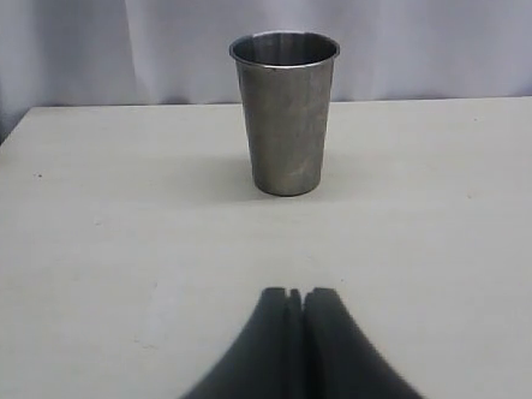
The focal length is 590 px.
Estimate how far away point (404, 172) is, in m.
0.555
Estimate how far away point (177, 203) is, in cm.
51.1
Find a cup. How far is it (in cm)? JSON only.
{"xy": [285, 114], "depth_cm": 47.1}
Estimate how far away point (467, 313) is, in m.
0.395
